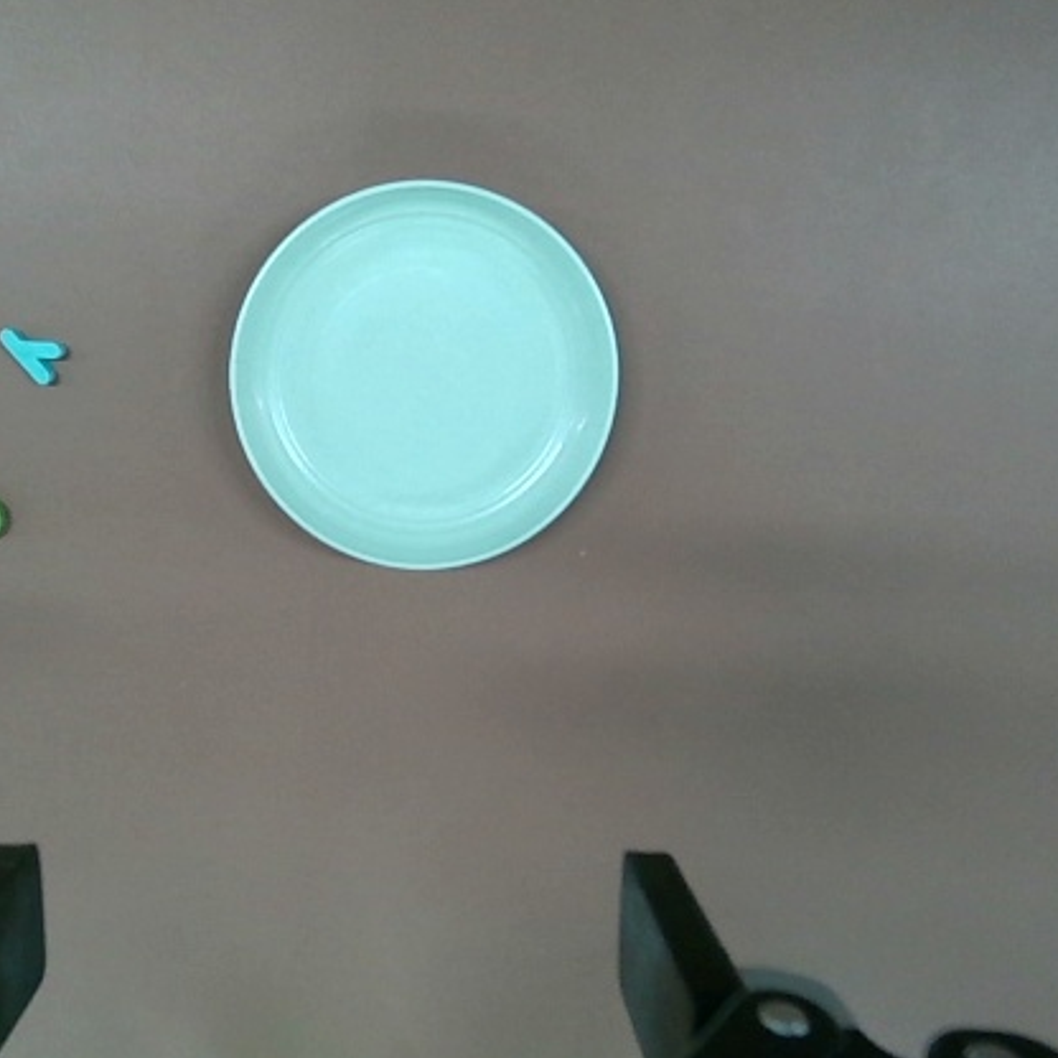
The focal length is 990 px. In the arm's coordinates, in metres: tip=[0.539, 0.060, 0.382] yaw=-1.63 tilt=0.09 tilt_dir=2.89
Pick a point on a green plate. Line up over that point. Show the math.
Green plate: pixel (425, 359)
Where the gripper would land: (389, 486)
Gap right in the picture ≈ 0.020 m
Gap up in the picture ≈ 0.067 m
Picture right, in the arm's axes = (cos(yaw), sin(yaw)) = (cos(-1.63), sin(-1.63)) = (-0.059, -0.998)
Picture up, in the arm's axes = (-sin(yaw), cos(yaw)) = (0.998, -0.059)
Move = gap right × picture right + gap up × picture up = 0.020 × (-0.059, -0.998) + 0.067 × (0.998, -0.059) = (0.066, -0.024) m
Target = tip + move = (0.539, 0.060) + (0.066, -0.024) = (0.605, 0.036) m
Distance to move = √(0.066² + (-0.024)²) = 0.070 m
Lined up before moving (within 0.02 m)? 0.070 ≥ 0.02, so no
